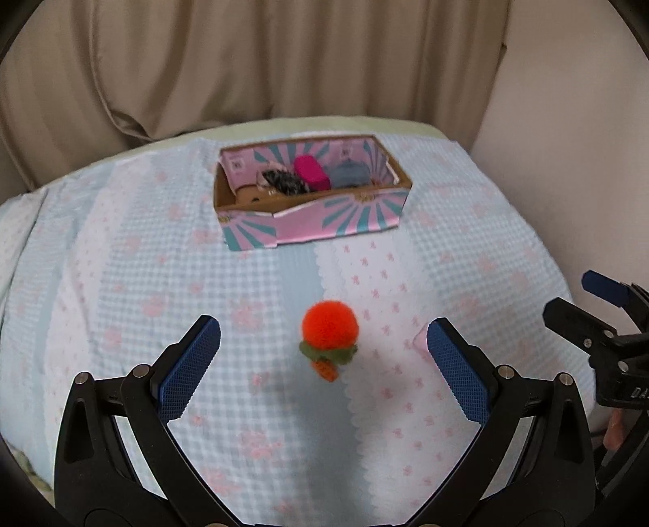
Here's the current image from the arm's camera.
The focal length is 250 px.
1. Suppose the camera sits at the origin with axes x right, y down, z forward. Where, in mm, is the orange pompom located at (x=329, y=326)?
(7, 93, 290)
